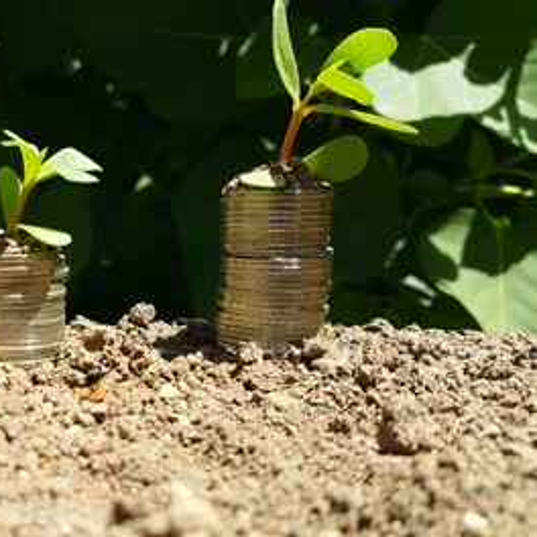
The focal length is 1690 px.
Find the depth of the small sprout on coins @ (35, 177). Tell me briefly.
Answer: The small sprout on coins @ (35, 177) appears at a camera distance of 38.4 centimetres.
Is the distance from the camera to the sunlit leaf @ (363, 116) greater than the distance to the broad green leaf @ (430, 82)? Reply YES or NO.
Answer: NO
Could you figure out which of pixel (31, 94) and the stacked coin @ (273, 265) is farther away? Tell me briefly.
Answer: Looking at pixel (31, 94) and the stacked coin @ (273, 265), the one further back is pixel (31, 94).
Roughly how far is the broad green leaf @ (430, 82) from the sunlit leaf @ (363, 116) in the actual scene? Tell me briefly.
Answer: Going straight from the broad green leaf @ (430, 82) to the sunlit leaf @ (363, 116) covers 14.3 centimetres.
